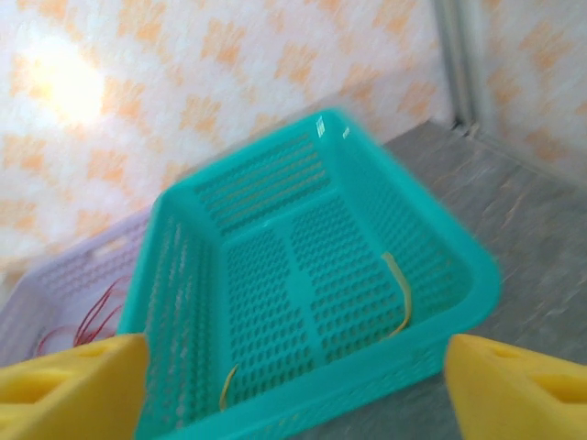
### What is the depth value of the teal basket at column 459, row 312?
About 17.8 centimeters

### Checking: how far is the surface at column 374, row 75 from my camera right now?
About 49.8 centimeters

### From where this photo was taken, how far away is the surface at column 352, row 80?
About 49.4 centimeters

### Has the surface at column 270, row 205 got more than 20 centimeters of space between it and the camera?
Yes

### I need to know if the surface at column 266, row 97 is closer than 28 centimeters to the camera.
No

### I need to know: is the surface at column 93, row 214 over 20 centimeters from the camera?
Yes

